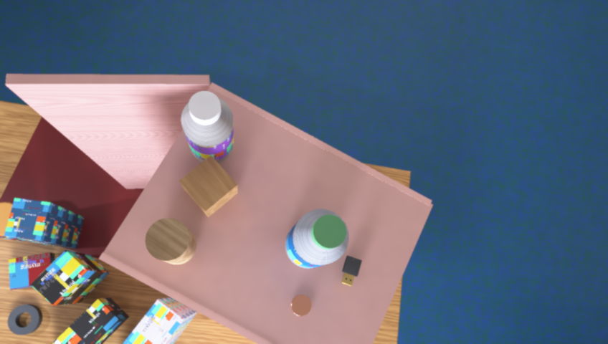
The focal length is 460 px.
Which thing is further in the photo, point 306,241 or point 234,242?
point 234,242

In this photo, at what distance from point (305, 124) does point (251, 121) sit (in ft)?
4.842

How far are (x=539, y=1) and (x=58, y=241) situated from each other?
2470 millimetres

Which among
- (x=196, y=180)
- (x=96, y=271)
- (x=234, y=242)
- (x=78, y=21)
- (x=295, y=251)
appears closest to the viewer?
(x=295, y=251)

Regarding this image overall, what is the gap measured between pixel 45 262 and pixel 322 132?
4.154ft

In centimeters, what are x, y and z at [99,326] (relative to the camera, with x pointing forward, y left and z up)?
(93.7, 42.1, -31.8)

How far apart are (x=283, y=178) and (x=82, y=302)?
0.735m

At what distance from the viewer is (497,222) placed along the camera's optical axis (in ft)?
6.691

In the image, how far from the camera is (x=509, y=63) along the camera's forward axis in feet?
7.388

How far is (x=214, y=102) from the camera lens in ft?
1.433

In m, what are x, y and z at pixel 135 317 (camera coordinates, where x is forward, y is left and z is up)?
(1.038, 0.385, -0.331)

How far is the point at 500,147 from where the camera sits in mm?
2133

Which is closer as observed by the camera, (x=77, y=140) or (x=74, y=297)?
(x=77, y=140)

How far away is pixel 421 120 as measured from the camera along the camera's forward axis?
2112 millimetres

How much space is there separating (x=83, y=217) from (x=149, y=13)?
4.261 feet

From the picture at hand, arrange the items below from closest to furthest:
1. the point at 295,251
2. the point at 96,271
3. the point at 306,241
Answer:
the point at 306,241 < the point at 295,251 < the point at 96,271

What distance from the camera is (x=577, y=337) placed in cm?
196.0

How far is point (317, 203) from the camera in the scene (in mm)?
549

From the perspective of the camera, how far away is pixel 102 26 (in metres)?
2.013

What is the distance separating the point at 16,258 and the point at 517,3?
2.433m

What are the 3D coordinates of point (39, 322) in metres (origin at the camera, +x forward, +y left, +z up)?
(1.001, 0.580, -0.331)

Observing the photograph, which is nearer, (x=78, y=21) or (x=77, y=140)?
(x=77, y=140)

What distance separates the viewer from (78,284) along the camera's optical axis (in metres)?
0.917
